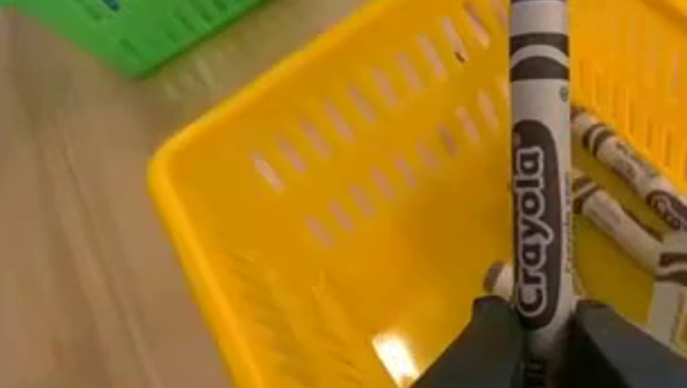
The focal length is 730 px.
<question>how far away is the grey crayon @ (x=537, y=138) from the camera in this shot
Answer in inches. Number only.</question>
<answer>3.8</answer>
<question>Could you check which is nearer to the camera, the spot at (x=532, y=280) or the spot at (x=289, y=82)?</question>
<answer>spot at (x=532, y=280)</answer>
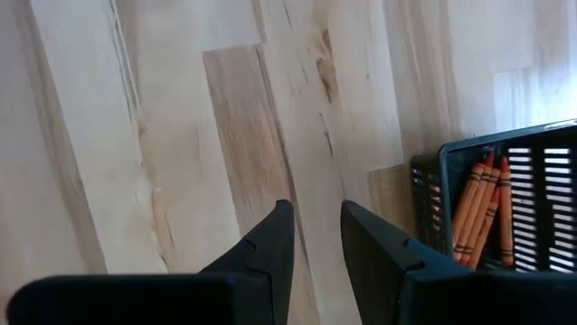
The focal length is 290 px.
<question>how far away is the black bin @ (x=514, y=195) from the camera in this shot
Answer in inches. Number only.</question>
<answer>9.3</answer>
<question>Could you check which is nearer to the camera, the spot at (x=508, y=15) or the spot at (x=366, y=311)?</question>
<answer>spot at (x=366, y=311)</answer>
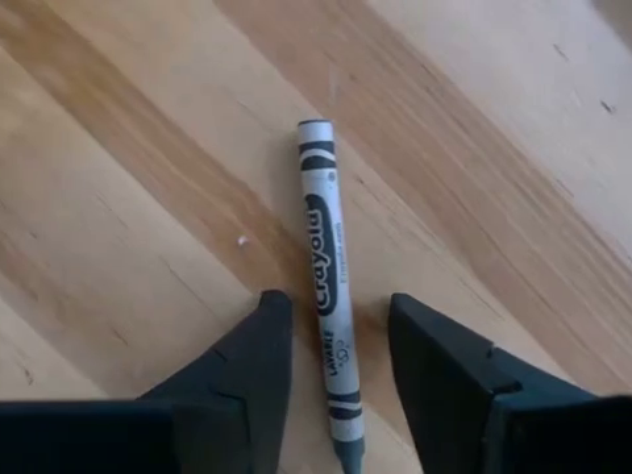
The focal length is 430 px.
<question>how far away is the table @ (x=73, y=198) from the camera in this shot
Answer in inches. Number only.</question>
<answer>3.8</answer>
